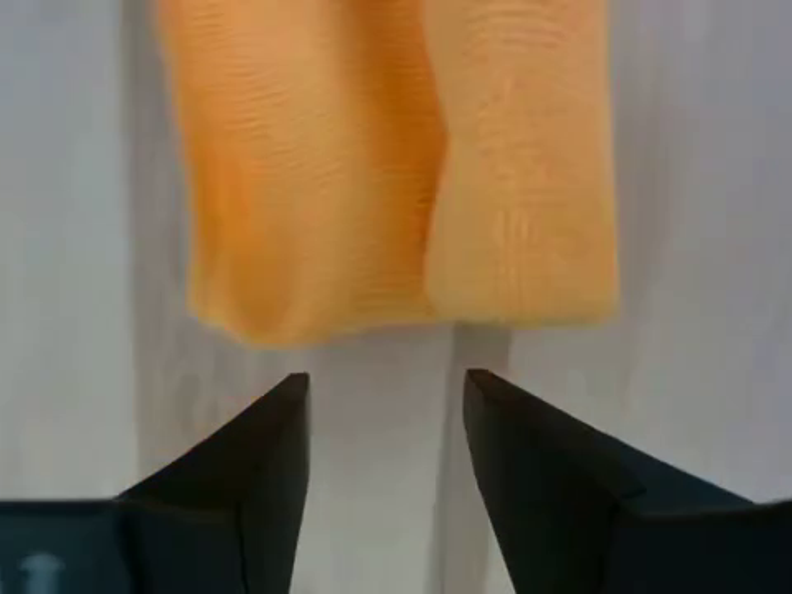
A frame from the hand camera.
### Along the approach axis only, how far from the fingertips to the orange towel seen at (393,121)? Round it.
0.03 m

### Move the end effector until it points at the orange towel — how far in each direction, sideways and vertical?
(a) right: 0.00 m; down: 0.05 m (b) right: 0.00 m; up: 0.05 m
(b)

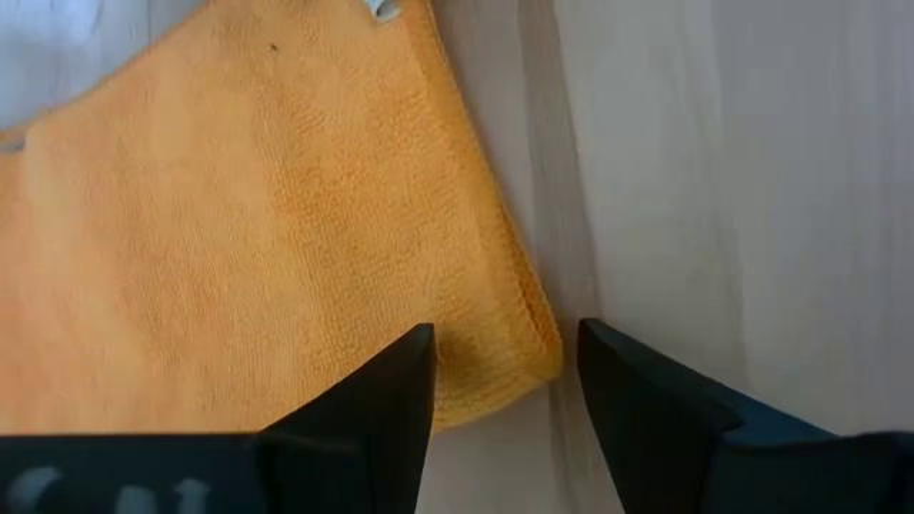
### Along the approach axis only, how far from the fingertips to the orange towel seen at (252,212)?
(a) 0.02 m (b) 0.03 m (c) 0.05 m
(c)

### Move the end effector until it points at the orange towel — how far in each direction, sideways and vertical?
(a) left: 0.08 m; down: 0.02 m (b) left: 0.08 m; up: 0.02 m (c) right: 0.08 m; up: 0.02 m (d) right: 0.08 m; down: 0.02 m
(b)

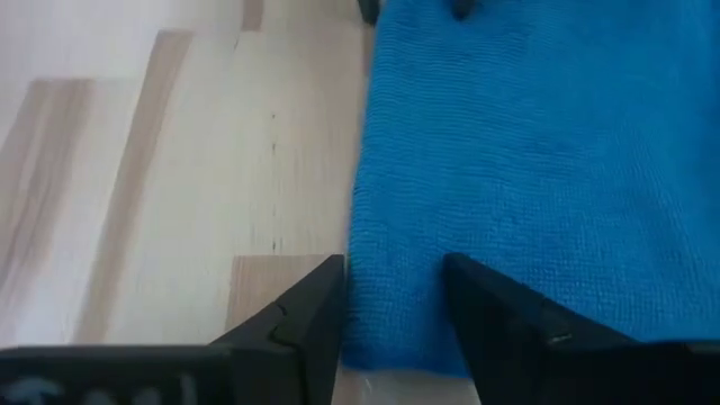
### Move the end effector until it points at the blue towel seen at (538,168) — how far in each direction, sideways and vertical?
(a) right: 0.05 m; down: 0.02 m (b) right: 0.05 m; up: 0.02 m (c) left: 0.05 m; down: 0.02 m (d) left: 0.05 m; up: 0.02 m
(b)

